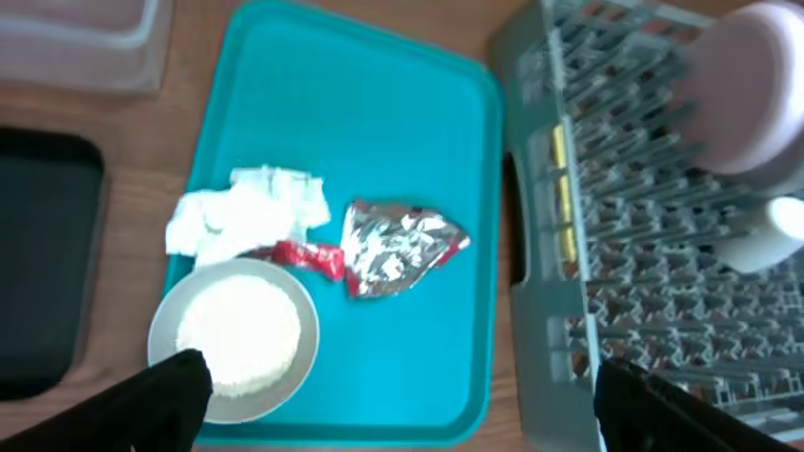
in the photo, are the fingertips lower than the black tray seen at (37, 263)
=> Yes.
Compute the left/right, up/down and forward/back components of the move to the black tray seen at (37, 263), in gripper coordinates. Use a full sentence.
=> Using the gripper's own axes, the move from the fingertips to the black tray seen at (37, 263) is 0.282 meters left, 0.089 meters down and 0.196 meters forward.
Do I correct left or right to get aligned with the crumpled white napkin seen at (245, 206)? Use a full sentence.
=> The side of the gripper that the crumpled white napkin is on is the left.
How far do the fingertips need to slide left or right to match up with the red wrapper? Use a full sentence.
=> The side-to-side move that centers the gripper on the red wrapper is 0.086 meters left.
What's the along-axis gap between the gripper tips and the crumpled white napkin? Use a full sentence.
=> Looking down the gripper's axis, the fingertips are behind the crumpled white napkin by 0.233 meters.
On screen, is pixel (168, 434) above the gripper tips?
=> No.
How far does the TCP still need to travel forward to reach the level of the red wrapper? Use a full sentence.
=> In the pointing direction, the distance still to close between the jaws and the red wrapper is 0.251 meters.
